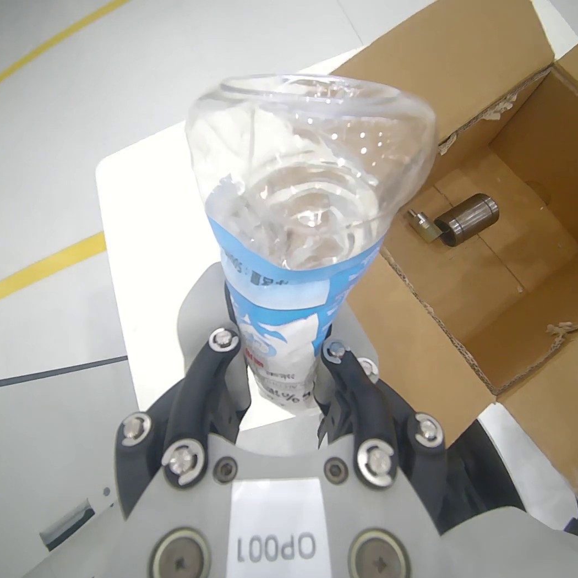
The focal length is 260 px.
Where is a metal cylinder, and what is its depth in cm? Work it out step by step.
Position in the image: (467, 218)
Endpoints: (458, 204), (476, 234)
Size in pixels = sqrt((476 - 458)**2 + (234 - 204)**2) = 35 px
Actual size ~ 4.9 cm
Depth = focal length * actual size / size in pixels = 260 * 4.9 / 35 = 36.4 cm
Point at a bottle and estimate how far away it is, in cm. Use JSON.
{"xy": [305, 221], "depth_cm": 7.5}
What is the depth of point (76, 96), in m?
1.381
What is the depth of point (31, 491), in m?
0.472
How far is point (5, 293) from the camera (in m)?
1.297
